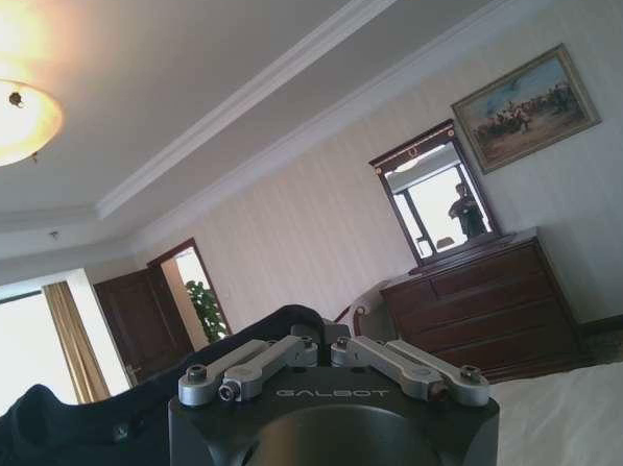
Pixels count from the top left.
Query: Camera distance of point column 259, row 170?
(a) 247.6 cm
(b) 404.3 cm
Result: b
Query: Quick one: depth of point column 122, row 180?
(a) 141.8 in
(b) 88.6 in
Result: a
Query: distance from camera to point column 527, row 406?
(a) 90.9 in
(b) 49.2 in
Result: b
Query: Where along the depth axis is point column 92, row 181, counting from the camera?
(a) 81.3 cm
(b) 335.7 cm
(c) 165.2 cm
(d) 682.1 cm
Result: b
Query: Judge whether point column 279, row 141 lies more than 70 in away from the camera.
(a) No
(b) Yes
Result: b
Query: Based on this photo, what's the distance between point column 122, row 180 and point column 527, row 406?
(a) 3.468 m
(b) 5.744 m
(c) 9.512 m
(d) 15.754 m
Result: a
